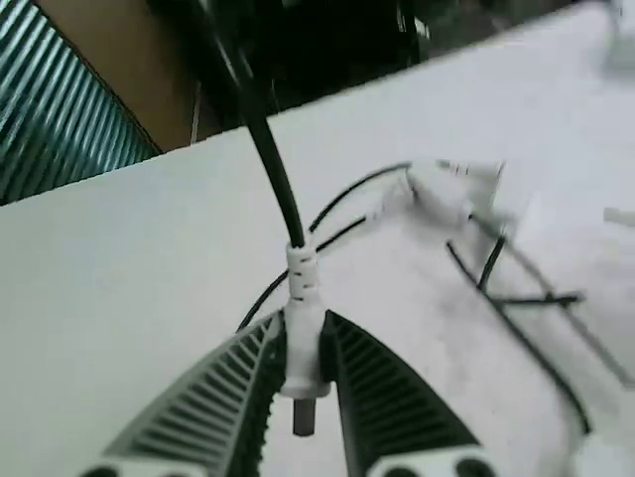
Taking depth into account, what's the distance between the spot at x=63, y=293 and the white two-prong plug at x=303, y=348? Tell me briefly. Answer: approx 33.6 centimetres
Of the spot at x=63, y=293 and the white two-prong plug at x=303, y=348, is the latter farther from the camera? Yes or no? Answer: No.
Guess how far the spot at x=135, y=75 is from the lens. Answer in a sentence. Answer: The depth is 107.5 centimetres.
Find which of the spot at x=434, y=40 and the spot at x=126, y=346 lies farther from the camera. Answer in a sentence. Answer: The spot at x=434, y=40 is further away.
